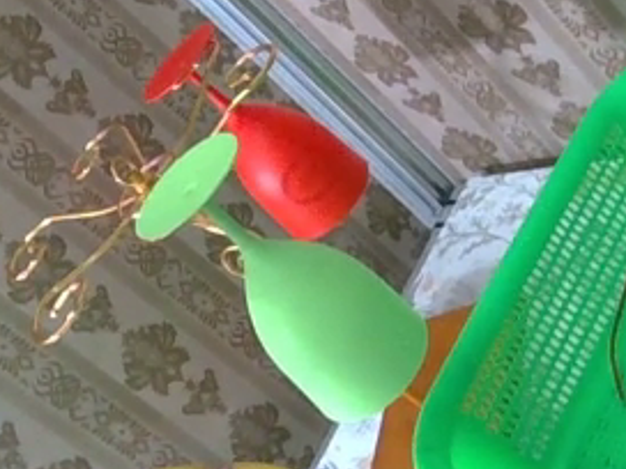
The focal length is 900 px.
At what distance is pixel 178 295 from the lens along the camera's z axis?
840mm

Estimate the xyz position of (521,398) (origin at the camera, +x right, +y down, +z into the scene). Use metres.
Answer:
(0.138, 0.110, 0.636)

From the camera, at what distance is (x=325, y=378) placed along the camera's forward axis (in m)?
0.516

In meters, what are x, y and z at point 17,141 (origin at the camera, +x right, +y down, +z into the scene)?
(-0.257, -0.081, 0.756)

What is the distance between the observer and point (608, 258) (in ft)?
2.221

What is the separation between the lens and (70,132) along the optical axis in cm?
78.4

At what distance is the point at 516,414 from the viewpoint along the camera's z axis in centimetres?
63.3

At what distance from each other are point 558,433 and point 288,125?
286mm

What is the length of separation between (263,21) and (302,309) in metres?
0.445

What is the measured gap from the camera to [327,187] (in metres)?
0.683

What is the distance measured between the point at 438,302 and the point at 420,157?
0.623 feet

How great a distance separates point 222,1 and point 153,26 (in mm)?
71

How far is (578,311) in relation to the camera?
0.662 m

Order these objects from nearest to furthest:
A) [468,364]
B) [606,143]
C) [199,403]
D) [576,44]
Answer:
[468,364]
[606,143]
[576,44]
[199,403]

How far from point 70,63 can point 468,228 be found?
1.340ft

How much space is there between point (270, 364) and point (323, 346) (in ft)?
1.307

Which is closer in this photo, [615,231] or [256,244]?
[256,244]

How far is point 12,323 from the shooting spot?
2.453 ft

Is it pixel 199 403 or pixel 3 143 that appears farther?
pixel 199 403

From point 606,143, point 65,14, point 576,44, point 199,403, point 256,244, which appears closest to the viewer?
point 256,244

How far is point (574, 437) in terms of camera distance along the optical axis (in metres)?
0.637

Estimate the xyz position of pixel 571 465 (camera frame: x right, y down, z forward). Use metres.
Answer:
(0.168, 0.151, 0.626)

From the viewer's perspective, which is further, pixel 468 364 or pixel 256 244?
pixel 468 364
